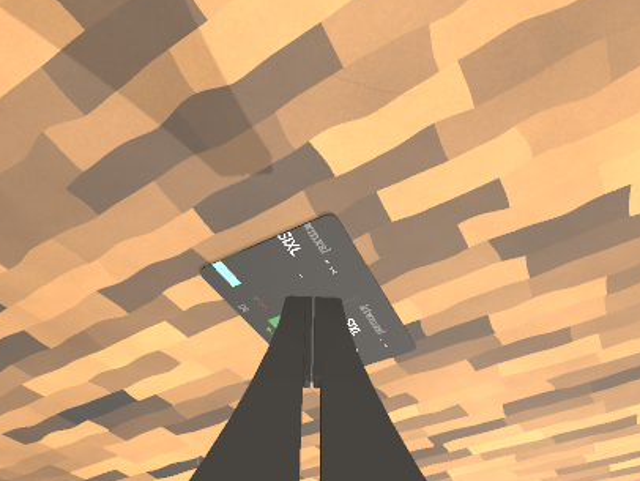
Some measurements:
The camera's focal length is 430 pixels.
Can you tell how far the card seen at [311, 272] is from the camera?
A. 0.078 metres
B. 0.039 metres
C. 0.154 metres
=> C
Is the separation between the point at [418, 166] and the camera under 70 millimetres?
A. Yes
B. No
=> B
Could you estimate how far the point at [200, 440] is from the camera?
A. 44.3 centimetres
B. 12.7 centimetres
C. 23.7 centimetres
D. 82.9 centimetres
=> C
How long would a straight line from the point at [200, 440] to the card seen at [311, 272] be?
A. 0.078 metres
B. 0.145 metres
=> B
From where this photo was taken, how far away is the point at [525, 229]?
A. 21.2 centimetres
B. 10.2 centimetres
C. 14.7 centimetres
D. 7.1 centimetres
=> C
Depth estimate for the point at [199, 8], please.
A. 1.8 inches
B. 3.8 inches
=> B
